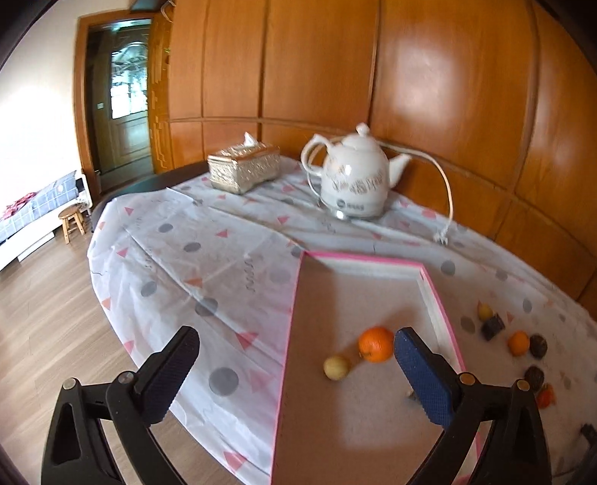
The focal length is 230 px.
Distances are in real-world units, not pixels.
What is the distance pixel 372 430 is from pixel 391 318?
14.5cm

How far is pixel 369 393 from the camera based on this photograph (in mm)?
183

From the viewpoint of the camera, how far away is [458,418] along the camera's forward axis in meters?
0.041

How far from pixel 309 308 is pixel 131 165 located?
12.880 feet

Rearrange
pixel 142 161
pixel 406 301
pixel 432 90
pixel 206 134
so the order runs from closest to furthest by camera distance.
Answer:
pixel 406 301 → pixel 432 90 → pixel 206 134 → pixel 142 161

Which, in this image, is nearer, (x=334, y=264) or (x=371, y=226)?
(x=334, y=264)

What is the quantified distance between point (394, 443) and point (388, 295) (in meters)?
0.195

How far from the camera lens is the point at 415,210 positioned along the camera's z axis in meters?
0.503

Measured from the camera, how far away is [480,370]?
0.633 ft

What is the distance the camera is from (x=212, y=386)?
183 mm

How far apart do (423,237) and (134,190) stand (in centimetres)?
78.8

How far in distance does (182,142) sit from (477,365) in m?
1.387

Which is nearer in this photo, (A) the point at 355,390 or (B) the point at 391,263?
(A) the point at 355,390

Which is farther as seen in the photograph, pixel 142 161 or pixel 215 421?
pixel 142 161

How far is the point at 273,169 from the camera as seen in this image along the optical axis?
2.032ft

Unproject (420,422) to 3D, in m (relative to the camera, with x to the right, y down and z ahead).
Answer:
(0.119, 0.170, 0.150)

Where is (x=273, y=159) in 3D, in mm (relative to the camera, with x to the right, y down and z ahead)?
(-67, -226, 601)

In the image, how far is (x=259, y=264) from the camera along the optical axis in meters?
0.341

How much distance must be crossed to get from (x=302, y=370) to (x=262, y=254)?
7.87 inches

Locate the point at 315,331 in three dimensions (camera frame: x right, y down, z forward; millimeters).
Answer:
(19, 98, 244)

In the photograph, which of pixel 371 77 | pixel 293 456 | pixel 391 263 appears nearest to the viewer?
pixel 293 456

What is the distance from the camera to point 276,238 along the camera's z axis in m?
0.385

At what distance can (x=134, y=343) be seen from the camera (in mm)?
221
